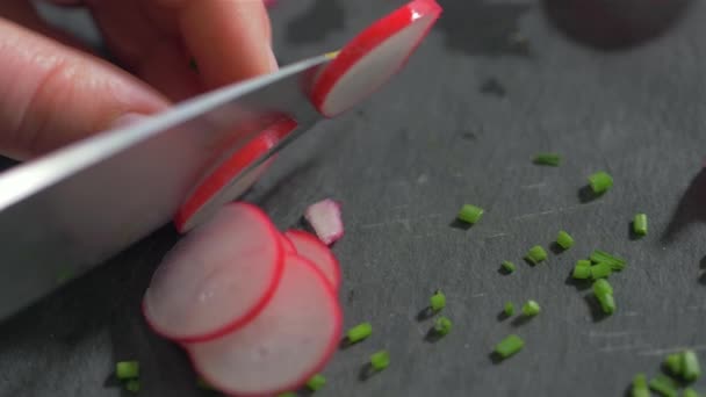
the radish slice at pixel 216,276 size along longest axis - 0.03 metres
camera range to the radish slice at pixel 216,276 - 0.19 metres
